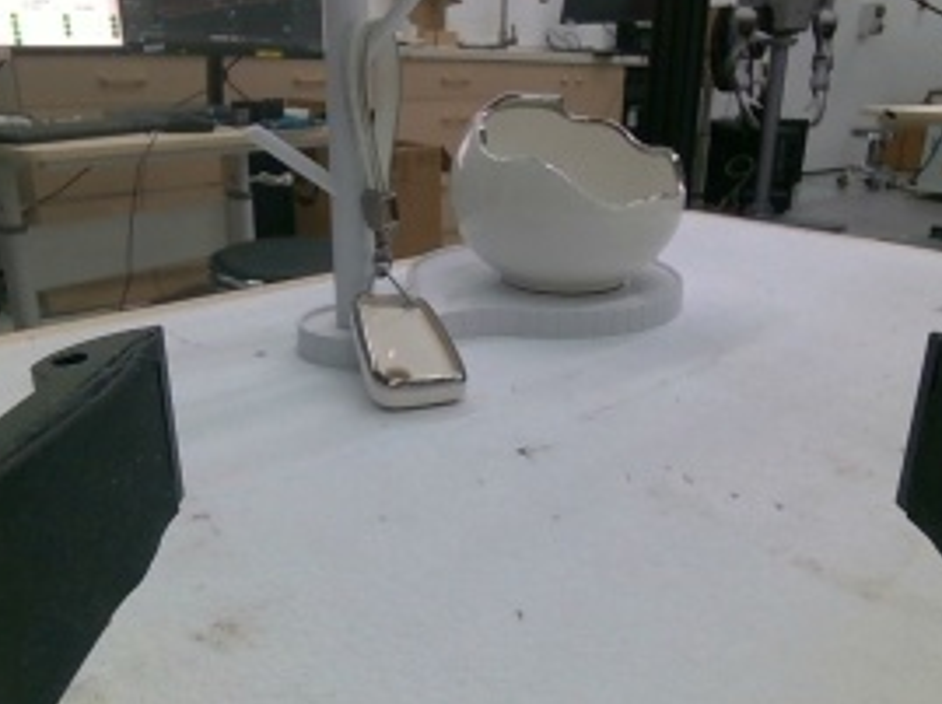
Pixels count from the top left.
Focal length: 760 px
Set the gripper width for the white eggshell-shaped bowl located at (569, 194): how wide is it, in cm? ~12.1 cm
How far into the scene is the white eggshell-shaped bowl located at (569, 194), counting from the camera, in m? ~0.388 m
